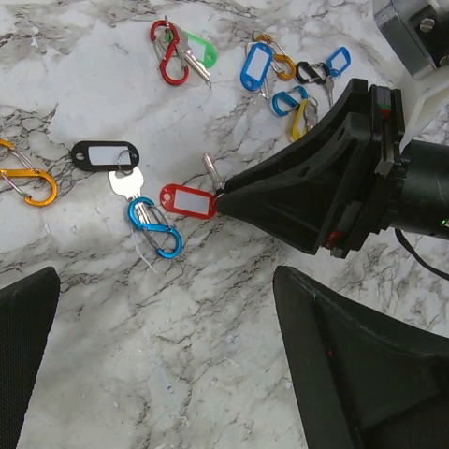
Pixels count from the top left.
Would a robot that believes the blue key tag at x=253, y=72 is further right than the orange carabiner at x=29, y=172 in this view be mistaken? No.
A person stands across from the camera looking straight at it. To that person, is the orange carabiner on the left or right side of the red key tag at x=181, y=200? Right.
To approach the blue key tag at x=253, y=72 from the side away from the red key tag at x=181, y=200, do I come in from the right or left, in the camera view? Right.
